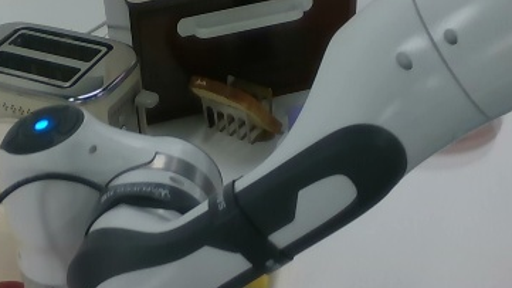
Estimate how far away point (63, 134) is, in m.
0.66
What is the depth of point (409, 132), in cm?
54.6
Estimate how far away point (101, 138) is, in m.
0.67
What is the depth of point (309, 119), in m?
0.56
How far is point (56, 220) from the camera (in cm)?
67.0
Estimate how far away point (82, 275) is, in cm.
59.8
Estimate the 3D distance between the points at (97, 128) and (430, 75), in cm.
26.0
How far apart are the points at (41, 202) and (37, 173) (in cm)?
2.5
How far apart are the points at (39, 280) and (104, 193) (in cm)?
10.4
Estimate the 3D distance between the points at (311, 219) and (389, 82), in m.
0.10
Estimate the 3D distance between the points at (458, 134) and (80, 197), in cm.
28.4
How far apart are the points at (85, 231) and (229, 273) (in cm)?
15.4
